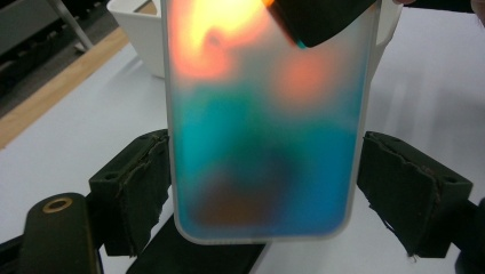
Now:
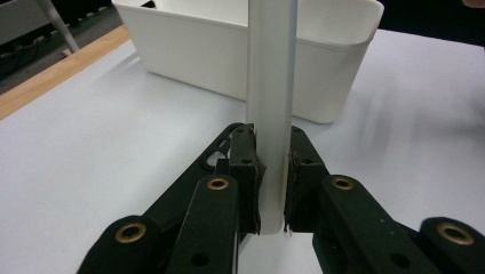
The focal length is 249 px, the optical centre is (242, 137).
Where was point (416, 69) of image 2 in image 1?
[444, 52]
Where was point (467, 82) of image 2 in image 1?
out of view
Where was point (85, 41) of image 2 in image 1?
[95, 33]
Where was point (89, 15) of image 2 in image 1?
[97, 5]
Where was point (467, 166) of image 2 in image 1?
out of view
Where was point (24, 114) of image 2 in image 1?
[37, 129]
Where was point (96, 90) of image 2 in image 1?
[103, 99]
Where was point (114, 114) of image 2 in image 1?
[122, 125]
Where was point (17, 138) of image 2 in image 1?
[32, 155]
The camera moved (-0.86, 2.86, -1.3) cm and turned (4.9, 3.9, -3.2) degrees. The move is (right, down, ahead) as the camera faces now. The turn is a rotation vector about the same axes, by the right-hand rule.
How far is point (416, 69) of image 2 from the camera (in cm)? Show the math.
Same point in image 1: (444, 52)
Lens distortion: small
With the camera's turn undone = (444, 52) rotated by (-4.9, -3.9, 3.2) degrees = (417, 89)
Parallax in y = 89 - 69 = 20 px
Pixels from centre = 89 - 137 = -48 px
Depth = (focal length × move down - pixels from centre × move ahead) / parallax = (249 × 2.86 - (-48) × (-1.3)) / 20 = (712.14 - 62.4) / 20 = 649.74 / 20 = 32.5 cm
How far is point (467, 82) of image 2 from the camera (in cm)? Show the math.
Same point in image 1: out of view, so can't triangulate
Depth ≈ 29.6 cm
